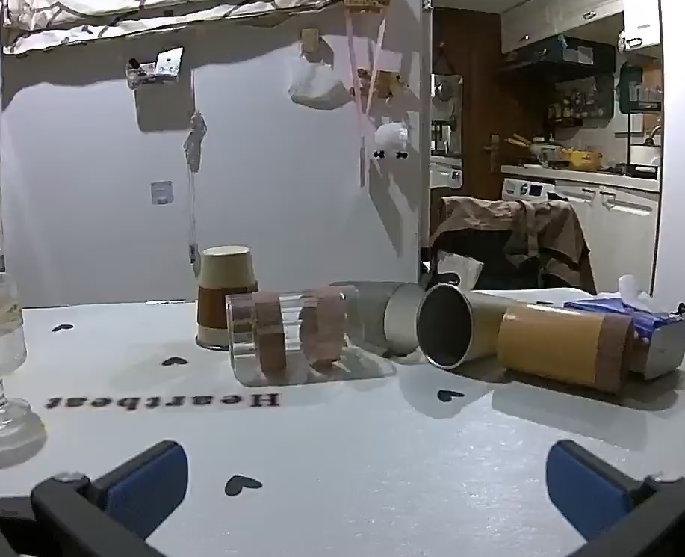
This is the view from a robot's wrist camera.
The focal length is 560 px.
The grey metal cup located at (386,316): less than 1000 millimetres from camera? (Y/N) Y
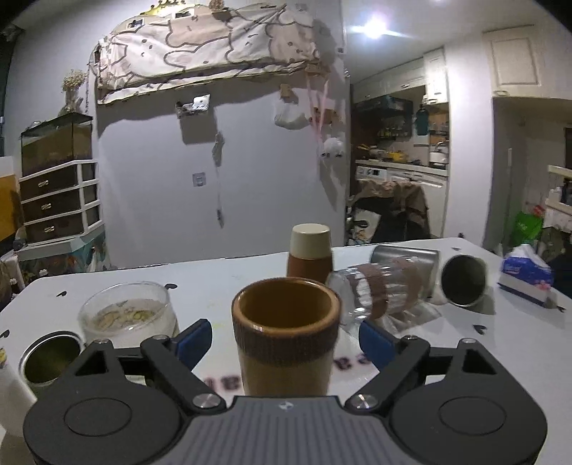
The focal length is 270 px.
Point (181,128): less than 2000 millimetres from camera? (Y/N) Y
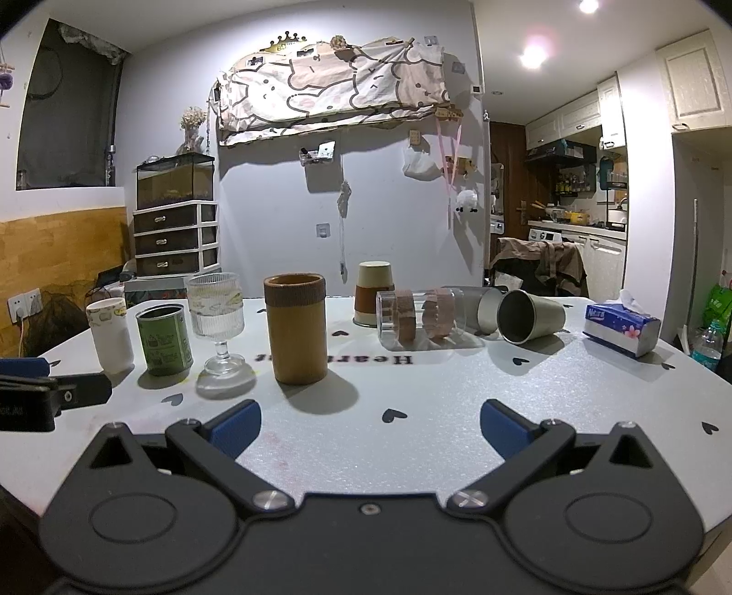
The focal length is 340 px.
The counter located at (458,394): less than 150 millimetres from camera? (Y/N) N
